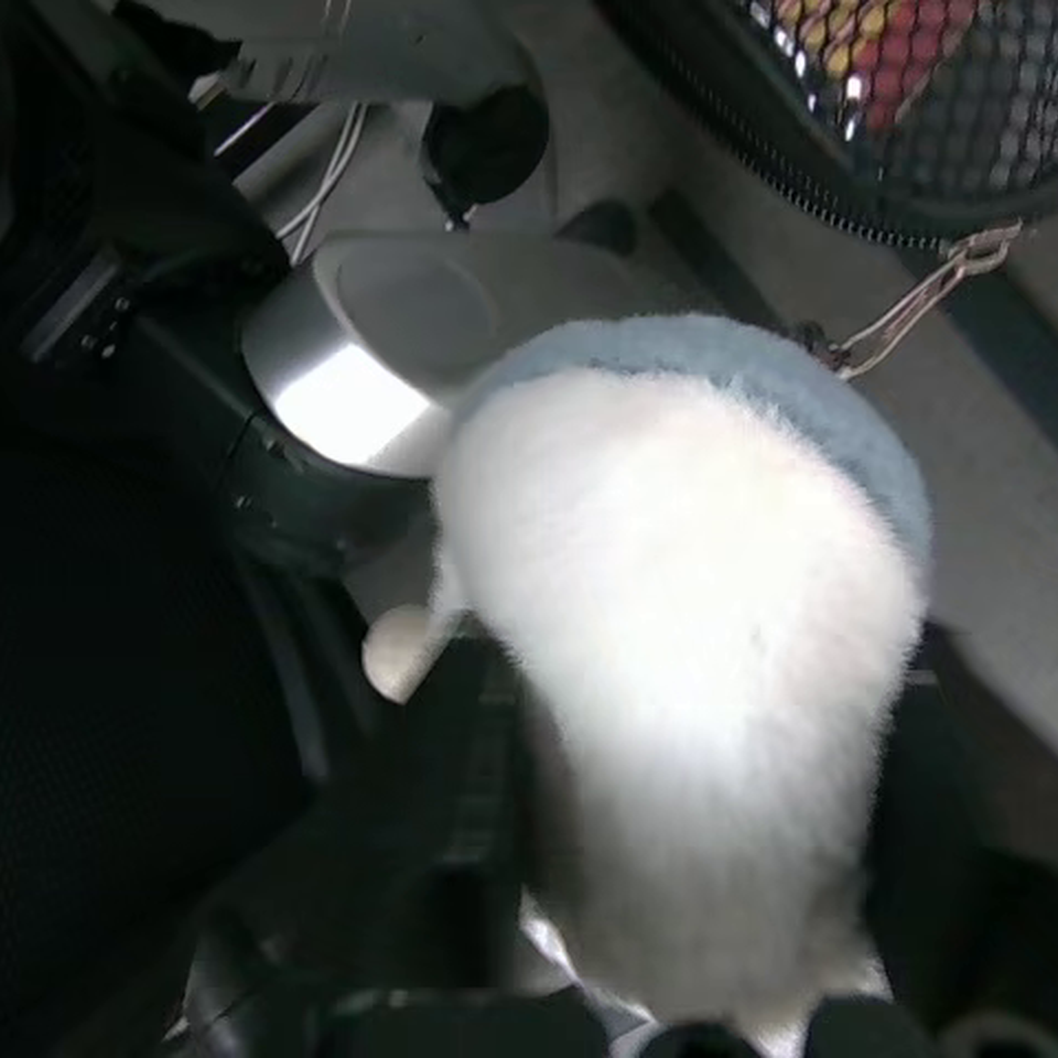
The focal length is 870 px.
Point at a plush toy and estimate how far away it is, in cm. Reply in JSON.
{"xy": [684, 519], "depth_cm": 7.4}
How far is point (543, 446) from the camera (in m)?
0.078
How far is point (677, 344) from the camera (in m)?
0.083
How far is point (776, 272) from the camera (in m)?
0.735
